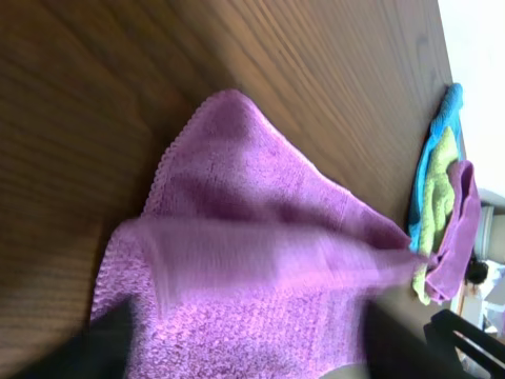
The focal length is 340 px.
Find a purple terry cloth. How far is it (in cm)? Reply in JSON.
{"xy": [444, 280], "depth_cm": 53.8}
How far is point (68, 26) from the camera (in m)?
0.106
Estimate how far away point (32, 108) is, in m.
0.102
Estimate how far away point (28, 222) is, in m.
0.105
